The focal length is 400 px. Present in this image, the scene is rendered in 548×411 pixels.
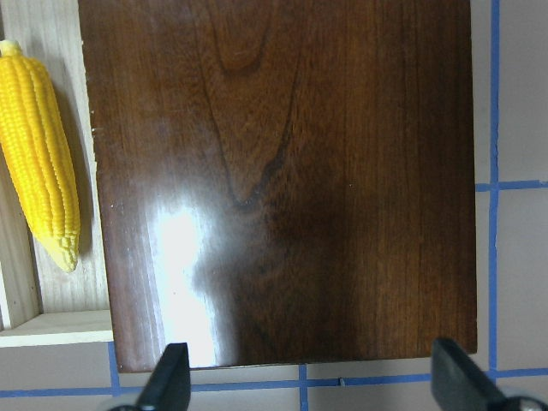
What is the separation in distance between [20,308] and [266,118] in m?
0.306

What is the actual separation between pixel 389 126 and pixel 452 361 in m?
0.175

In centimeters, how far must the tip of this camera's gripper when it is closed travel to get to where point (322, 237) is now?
12.2

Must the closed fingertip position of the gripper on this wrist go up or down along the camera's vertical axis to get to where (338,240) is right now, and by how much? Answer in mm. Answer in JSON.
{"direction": "up", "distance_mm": 35}

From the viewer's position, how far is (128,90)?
26.7cm

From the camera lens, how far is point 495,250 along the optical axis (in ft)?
1.594

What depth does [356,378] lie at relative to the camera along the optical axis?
505 mm

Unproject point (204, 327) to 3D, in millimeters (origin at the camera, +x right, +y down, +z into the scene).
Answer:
(-51, 86, 282)

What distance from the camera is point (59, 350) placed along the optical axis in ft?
1.669

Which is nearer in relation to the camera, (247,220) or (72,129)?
(247,220)

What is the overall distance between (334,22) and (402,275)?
0.177 metres

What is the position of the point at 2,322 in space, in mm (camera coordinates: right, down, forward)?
(-250, 105, 361)

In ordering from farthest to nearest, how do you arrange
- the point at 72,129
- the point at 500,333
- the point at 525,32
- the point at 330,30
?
1. the point at 500,333
2. the point at 525,32
3. the point at 72,129
4. the point at 330,30

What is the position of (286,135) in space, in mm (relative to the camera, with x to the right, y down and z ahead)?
(7, -48, 269)

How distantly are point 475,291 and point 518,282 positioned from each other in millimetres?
269

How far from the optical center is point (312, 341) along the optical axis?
11.12 inches

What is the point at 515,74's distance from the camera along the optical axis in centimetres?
46.6

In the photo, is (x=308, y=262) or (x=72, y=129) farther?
(x=72, y=129)

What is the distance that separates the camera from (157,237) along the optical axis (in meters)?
0.276

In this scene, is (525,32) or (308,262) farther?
(525,32)

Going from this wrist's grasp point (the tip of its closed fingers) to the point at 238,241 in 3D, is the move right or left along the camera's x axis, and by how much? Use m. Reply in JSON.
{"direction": "left", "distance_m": 0.039}

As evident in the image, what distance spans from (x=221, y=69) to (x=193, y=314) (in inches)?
6.70

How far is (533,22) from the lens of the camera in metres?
0.460

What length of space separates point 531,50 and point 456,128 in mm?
296

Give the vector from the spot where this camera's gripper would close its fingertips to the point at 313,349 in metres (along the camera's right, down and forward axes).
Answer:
(0.014, 0.044, 0.123)

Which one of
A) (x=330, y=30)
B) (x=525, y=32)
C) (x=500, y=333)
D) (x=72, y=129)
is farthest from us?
(x=500, y=333)

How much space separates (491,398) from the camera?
0.110m
